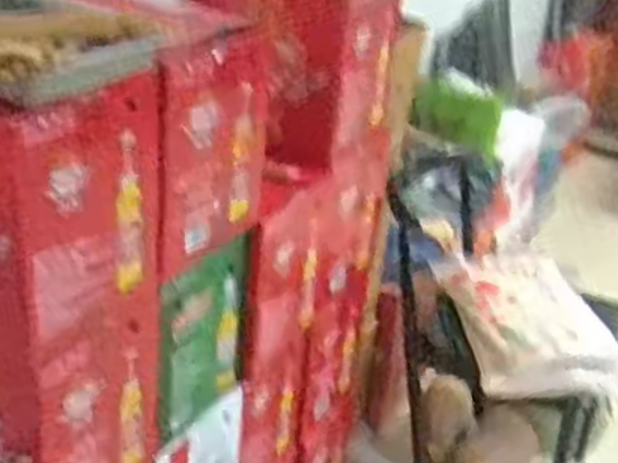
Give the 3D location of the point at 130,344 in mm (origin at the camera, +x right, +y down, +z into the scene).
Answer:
(-208, 132, 1092)

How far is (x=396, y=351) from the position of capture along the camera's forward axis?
6.466 ft

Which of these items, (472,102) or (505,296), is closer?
(505,296)

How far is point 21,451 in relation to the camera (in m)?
1.02

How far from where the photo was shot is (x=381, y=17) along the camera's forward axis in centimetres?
141.9

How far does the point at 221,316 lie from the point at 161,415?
153 millimetres

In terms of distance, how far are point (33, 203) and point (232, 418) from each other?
2.005ft

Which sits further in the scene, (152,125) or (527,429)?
(527,429)

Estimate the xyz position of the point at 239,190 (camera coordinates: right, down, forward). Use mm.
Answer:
(-88, -53, 1193)

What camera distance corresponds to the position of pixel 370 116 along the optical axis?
4.887 feet

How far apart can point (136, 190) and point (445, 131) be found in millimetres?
1337

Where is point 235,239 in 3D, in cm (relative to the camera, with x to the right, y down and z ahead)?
(-9.7, 1.1, 123.7)

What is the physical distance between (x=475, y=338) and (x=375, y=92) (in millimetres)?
512

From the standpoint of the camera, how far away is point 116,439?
3.721 ft

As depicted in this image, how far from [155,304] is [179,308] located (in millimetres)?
62

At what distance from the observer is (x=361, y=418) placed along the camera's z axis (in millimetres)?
2019

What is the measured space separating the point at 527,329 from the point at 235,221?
69.1 centimetres

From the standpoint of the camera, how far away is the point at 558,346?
164.7 cm

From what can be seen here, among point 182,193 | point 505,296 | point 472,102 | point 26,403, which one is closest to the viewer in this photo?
point 26,403

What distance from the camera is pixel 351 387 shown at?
175.4 centimetres

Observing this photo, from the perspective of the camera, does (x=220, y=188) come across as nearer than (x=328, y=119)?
Yes

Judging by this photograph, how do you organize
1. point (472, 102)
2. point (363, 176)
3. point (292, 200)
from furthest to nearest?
point (472, 102) → point (363, 176) → point (292, 200)

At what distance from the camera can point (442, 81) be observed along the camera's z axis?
2.21m
